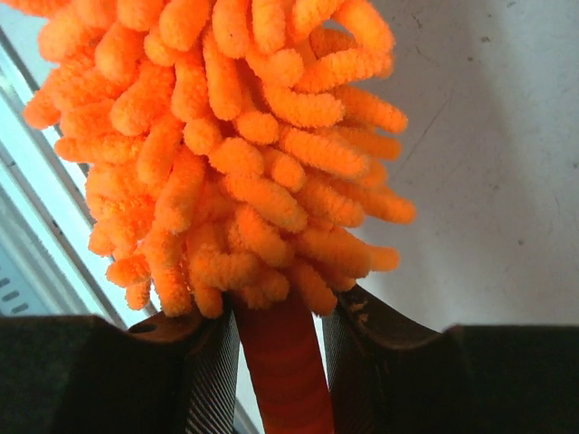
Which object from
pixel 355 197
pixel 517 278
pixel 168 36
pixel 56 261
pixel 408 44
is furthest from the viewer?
pixel 56 261

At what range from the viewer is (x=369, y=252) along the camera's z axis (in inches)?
4.05

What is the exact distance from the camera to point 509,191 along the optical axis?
0.182 metres

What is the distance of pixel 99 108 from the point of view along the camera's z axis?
0.293 ft

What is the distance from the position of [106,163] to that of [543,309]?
0.227 metres

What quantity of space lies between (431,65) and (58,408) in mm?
188

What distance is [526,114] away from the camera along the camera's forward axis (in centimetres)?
17.0

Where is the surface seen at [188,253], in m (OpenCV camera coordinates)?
(-0.026, 0.009, 0.095)

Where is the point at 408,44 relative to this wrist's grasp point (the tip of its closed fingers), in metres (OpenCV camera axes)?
(0.059, -0.101, 0.019)

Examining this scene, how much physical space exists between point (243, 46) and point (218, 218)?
1.68 inches

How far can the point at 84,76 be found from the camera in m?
0.089

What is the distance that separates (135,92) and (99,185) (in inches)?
1.00

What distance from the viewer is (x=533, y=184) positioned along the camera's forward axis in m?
0.179

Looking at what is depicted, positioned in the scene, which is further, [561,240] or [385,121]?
[561,240]

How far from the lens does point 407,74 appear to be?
0.173 meters

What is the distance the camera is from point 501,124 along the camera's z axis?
173mm

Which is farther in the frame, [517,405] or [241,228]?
[241,228]

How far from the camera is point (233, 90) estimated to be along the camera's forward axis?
8.6 cm

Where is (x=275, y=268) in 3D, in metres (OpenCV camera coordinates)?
(-0.004, 0.013, 0.100)

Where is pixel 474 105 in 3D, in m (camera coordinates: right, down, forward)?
(0.090, -0.056, 0.172)

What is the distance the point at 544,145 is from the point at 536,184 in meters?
0.020

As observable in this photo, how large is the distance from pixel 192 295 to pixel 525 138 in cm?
17.2

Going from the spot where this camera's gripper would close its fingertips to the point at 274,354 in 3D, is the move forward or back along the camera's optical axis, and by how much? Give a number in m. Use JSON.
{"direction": "back", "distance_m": 0.041}

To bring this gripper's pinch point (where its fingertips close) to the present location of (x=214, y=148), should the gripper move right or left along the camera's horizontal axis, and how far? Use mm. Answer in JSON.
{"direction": "left", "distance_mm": 17}

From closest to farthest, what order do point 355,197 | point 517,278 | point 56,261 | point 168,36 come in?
point 168,36, point 355,197, point 517,278, point 56,261

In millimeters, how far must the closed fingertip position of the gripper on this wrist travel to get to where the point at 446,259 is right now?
102

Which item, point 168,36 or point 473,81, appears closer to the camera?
point 168,36
